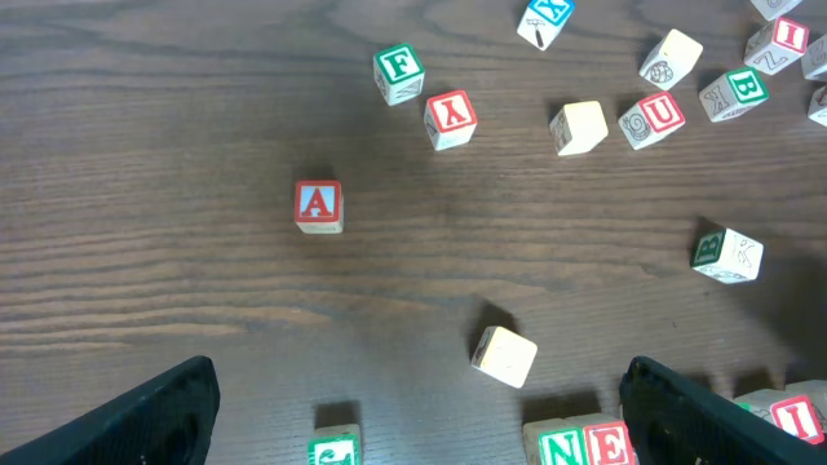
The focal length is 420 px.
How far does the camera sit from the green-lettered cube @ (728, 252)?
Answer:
About 0.303 m.
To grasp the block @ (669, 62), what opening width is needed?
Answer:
About 0.035 m.
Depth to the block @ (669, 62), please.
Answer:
About 0.342 m.
